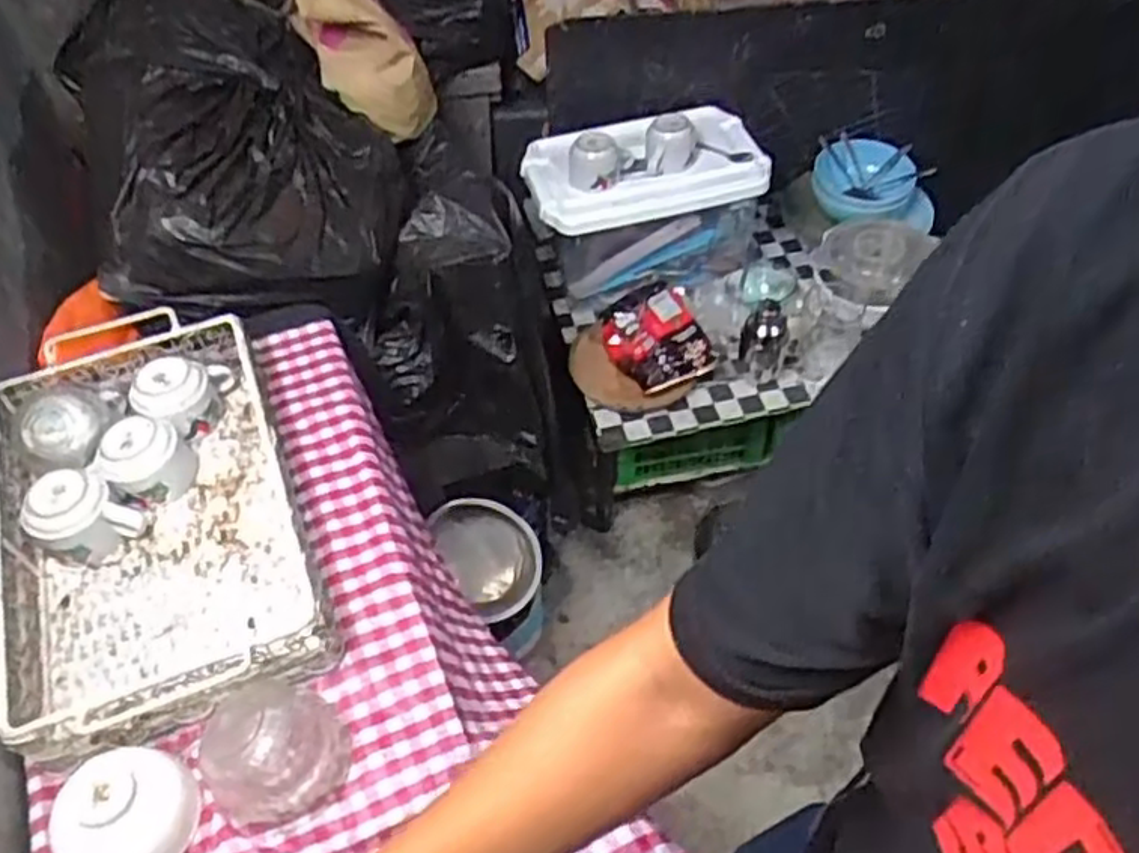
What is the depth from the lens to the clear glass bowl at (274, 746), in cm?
72.7
